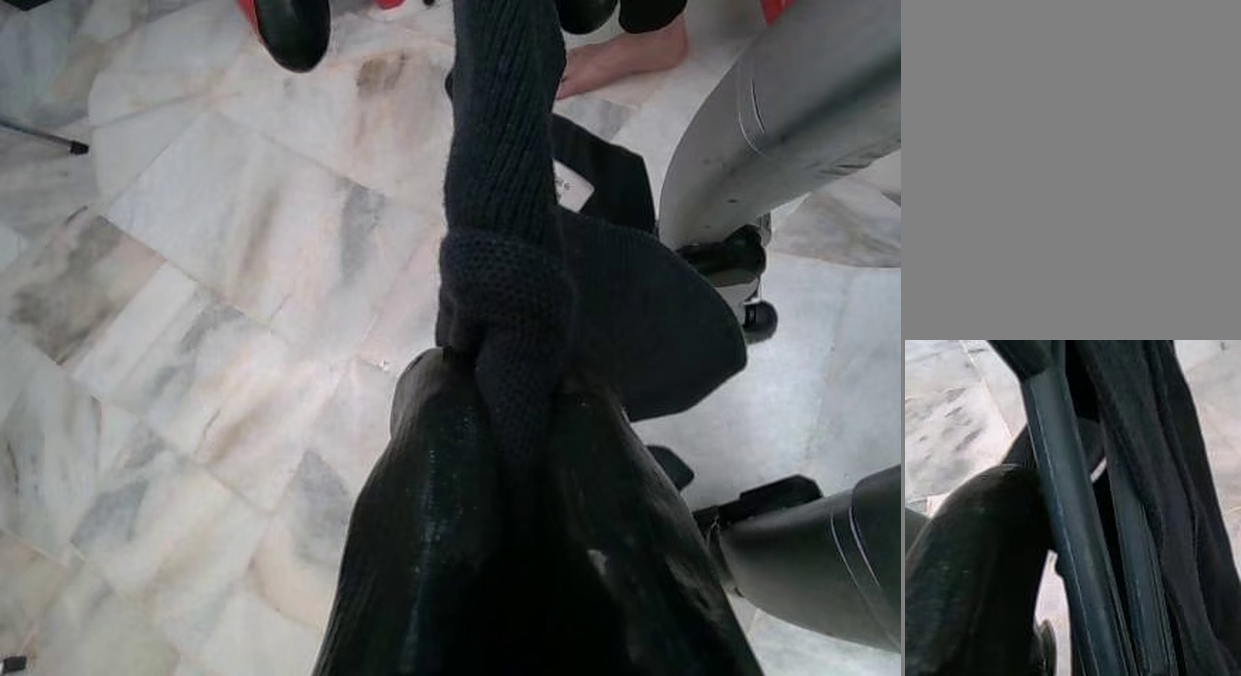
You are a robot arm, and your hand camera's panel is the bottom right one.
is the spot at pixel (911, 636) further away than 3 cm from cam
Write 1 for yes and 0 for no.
1
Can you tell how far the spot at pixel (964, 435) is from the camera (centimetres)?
109.5
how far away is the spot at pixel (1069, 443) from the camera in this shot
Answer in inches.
3.3
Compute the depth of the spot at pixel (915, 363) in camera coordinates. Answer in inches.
49.4
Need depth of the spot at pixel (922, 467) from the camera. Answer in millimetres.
1062
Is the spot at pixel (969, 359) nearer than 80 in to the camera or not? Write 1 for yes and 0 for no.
1
